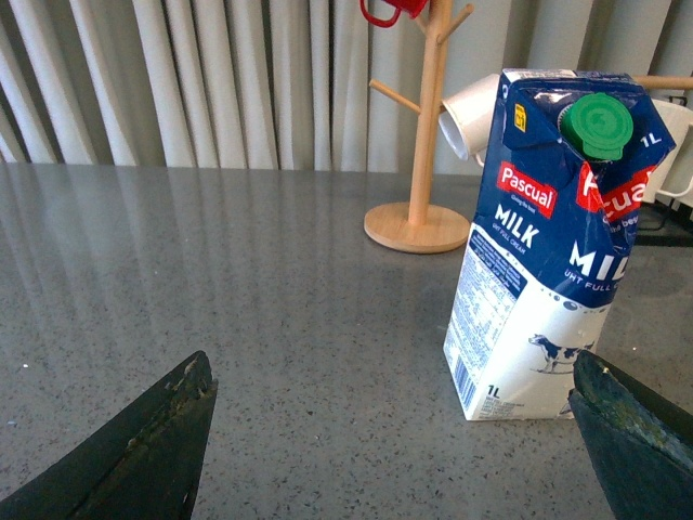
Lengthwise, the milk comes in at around 0.21 m.
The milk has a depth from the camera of 0.22 m.
